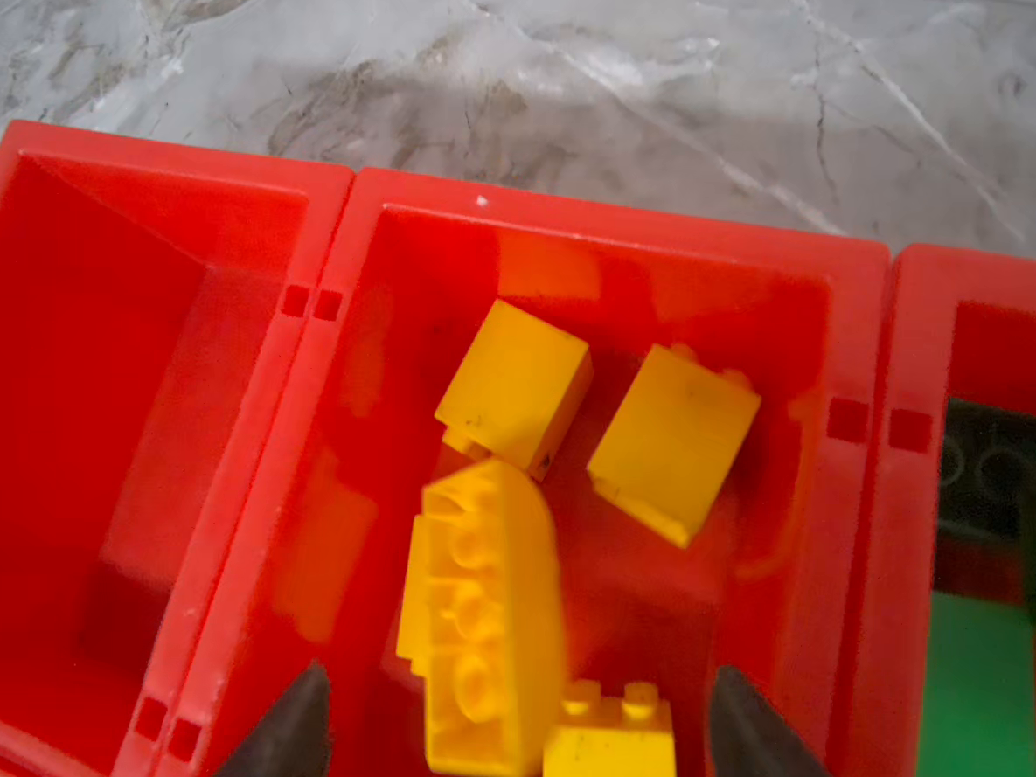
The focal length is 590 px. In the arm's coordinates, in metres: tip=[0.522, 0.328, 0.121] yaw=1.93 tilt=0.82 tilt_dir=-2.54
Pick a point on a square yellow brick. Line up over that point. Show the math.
Square yellow brick: at (610, 762)
Where the gripper would land: (571, 650)
Offset right in the image ≈ 0.010 m
Offset up in the image ≈ -0.023 m
Image right, in the arm's axes = (cos(yaw), sin(yaw)) = (cos(1.93), sin(1.93)) = (-0.352, 0.936)
Image up, in the arm's axes = (-sin(yaw), cos(yaw)) = (-0.936, -0.352)
Move = offset right · image right + offset up · image up = 0.010 · (-0.352, 0.936) + (-0.023) · (-0.936, -0.352) = (0.018, 0.017) m
Goal = tip + move = (0.522, 0.328) + (0.018, 0.017) = (0.540, 0.345) m
Length of the move = √(0.018² + 0.017²) = 0.025 m
Already lined up (within 0.02 m)? 0.025 ≥ 0.02, so no
